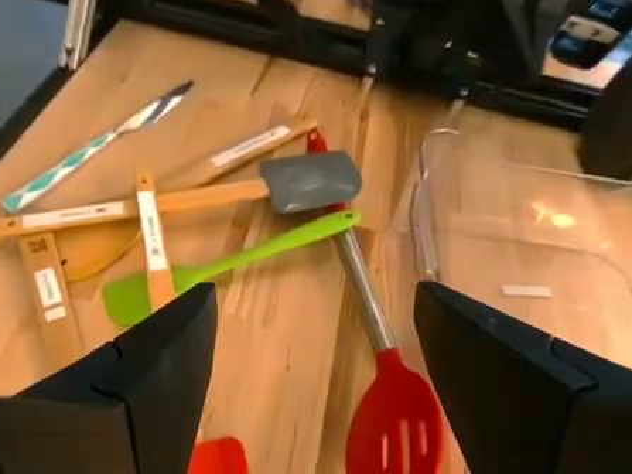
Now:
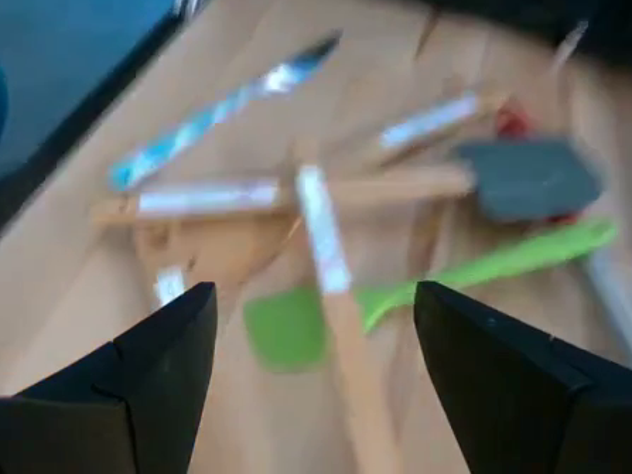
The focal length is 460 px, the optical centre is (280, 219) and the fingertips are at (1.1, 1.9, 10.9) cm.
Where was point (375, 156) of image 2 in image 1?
[205, 173]
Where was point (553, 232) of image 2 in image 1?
[321, 219]
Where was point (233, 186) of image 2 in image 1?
[93, 203]
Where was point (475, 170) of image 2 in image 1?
[271, 180]
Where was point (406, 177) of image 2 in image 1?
[220, 189]
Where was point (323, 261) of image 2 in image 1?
[149, 250]
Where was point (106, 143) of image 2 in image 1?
[5, 175]
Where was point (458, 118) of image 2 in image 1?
[273, 140]
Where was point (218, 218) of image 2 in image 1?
[82, 227]
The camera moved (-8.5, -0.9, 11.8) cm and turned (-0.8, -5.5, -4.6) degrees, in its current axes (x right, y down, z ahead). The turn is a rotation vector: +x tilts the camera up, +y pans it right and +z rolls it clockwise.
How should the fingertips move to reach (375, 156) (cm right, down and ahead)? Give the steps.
Match in image 1: (205, 173)
Lens distortion: small
Without the rotation = (205, 173) rotated by (0.8, 5.5, 4.6) degrees = (254, 163)
Shift in x = 254 - 375 = -121 px
Pixels from centre = 254 - 280 = -26 px
Depth = (focal length * move right - pixels from centre * move ahead) / shift = (460 * (-8.5) - (-26) * 11.8) / (-121) = (-3910 - (-306.8)) / (-121) = -3603.2 / (-121) = 29.8 cm
Right of the camera = (x - centre x) * depth / focal length = (375 - 280) * 29.8 / 460 = 6.2 cm
Down from the camera = (y - centre y) * depth / focal length = (156 - 219) * 29.8 / 460 = -4.1 cm
Offset = (right, down, depth) - fingertips = (6.2, -4.1, 29.8) - (1.1, 1.9, 10.9) = (5.1, -6.0, 18.9) cm
Between the fingers? no
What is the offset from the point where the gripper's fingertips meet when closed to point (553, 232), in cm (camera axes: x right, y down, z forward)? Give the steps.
Match in image 1: (321, 219)
Lens distortion: small
Without the rotation = (321, 219) rotated by (0.8, 5.5, 4.6) degrees = (366, 218)
Shift in x = 366 - 553 = -187 px
Pixels from centre = 366 - 280 = 86 px
Depth = (focal length * move right - pixels from centre * move ahead) / shift = (460 * (-8.5) - 86 * 11.8) / (-187) = (-3910 - 1014.8) / (-187) = -4924.8 / (-187) = 26.3 cm
Right of the camera ≈ 15.8 cm
Down from the camera ≈ 0.8 cm
Offset = (right, down, depth) - fingertips = (15.8, 0.8, 26.3) - (1.1, 1.9, 10.9) = (14.7, -1.1, 15.4) cm
Between the fingers? no
